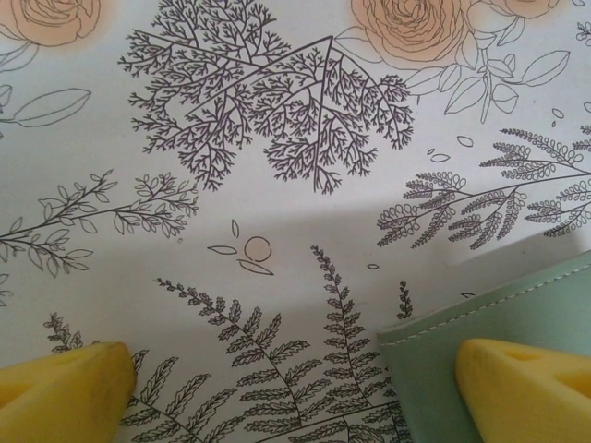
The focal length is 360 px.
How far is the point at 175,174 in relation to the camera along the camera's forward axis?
0.100 m

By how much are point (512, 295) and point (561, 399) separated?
3.8 cm

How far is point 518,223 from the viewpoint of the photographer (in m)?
0.111

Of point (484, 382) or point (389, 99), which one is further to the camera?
point (389, 99)

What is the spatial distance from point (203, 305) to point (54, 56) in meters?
0.080

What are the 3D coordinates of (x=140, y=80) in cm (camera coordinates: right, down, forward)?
(-4.5, -4.0, 10.1)

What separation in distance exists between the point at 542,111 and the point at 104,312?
0.145 meters

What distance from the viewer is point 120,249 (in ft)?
0.317

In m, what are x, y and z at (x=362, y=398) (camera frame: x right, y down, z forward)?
(0.018, 0.050, 0.101)

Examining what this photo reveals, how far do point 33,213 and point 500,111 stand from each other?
0.461ft

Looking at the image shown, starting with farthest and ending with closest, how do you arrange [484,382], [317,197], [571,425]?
[317,197] → [484,382] → [571,425]

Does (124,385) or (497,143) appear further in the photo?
(497,143)

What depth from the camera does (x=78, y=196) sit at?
0.316 feet

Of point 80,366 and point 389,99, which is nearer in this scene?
point 80,366

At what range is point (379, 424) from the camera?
101 mm

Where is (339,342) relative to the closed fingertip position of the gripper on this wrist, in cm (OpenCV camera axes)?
(1.0, 0.0, 0.8)

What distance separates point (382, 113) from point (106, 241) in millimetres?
87

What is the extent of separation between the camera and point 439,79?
0.368ft

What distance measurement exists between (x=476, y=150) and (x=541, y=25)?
50mm

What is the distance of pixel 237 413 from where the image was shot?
0.097 meters

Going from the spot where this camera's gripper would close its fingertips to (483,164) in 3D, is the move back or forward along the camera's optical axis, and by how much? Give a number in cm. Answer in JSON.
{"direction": "forward", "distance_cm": 1.8}

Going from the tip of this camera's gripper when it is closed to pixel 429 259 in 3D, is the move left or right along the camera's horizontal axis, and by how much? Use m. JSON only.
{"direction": "right", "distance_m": 0.037}

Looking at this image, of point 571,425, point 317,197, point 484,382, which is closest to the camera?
point 571,425

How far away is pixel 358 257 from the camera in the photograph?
104mm

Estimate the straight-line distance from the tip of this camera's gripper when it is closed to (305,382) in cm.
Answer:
1.2

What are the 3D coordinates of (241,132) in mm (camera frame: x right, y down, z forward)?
(-16, -26, 103)

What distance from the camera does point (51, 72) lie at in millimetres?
98
